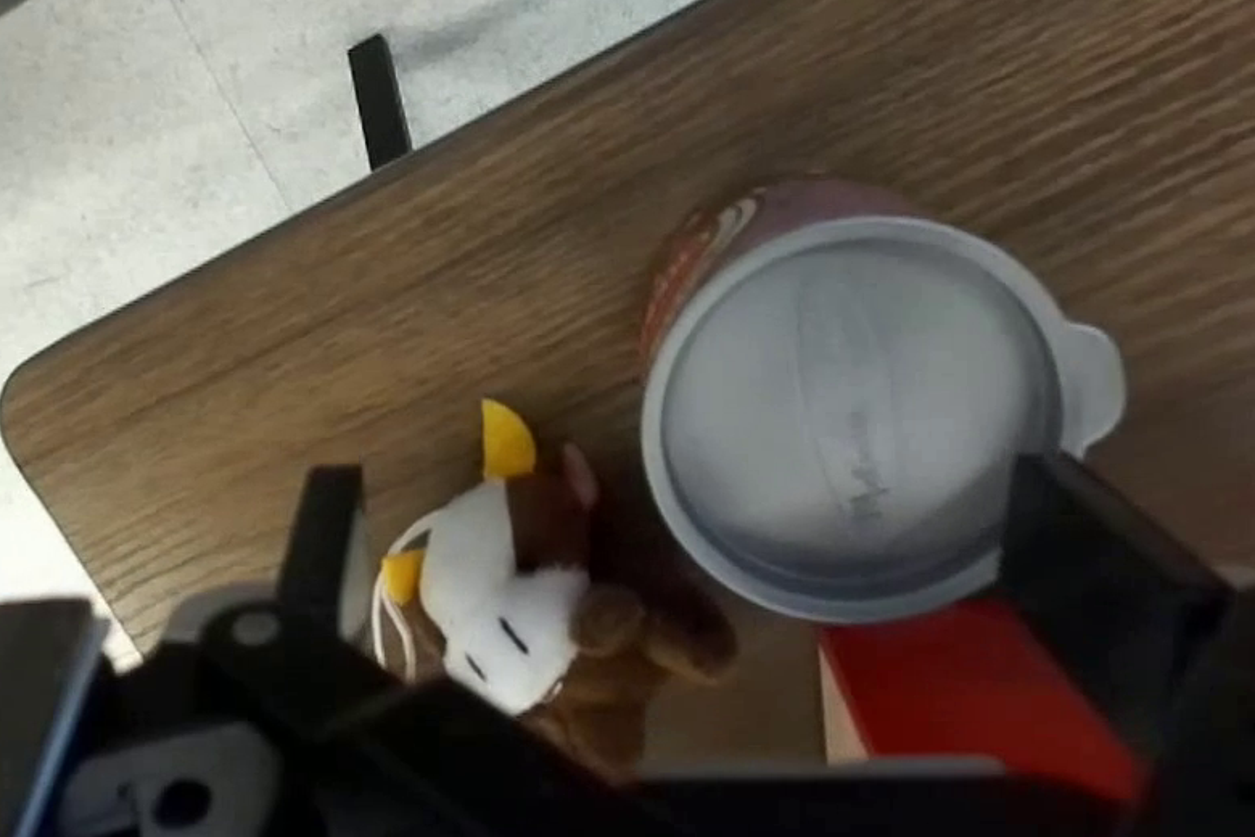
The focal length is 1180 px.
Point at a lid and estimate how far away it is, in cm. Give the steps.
Location: (851, 387)
Endpoints: (757, 601), (945, 225)
Size in the image = sqrt((945 - 757)^2 + (601 - 225)^2) = 420 px
Real size ≈ 6.2 cm
Distance = focal length * real size / size in the image = 1180 * 6.2 / 420 = 17.4 cm
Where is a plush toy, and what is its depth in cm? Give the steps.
Location: (559, 620)
Endpoints: (421, 518), (671, 677)
Size in the image = sqrt((671 - 421)^2 + (677 - 518)^2) = 296 px
Real size ≈ 6.3 cm
Distance = focal length * real size / size in the image = 1180 * 6.3 / 296 = 25.1 cm
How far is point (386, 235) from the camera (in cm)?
24.5
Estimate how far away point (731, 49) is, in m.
0.226
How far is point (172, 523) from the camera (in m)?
0.274
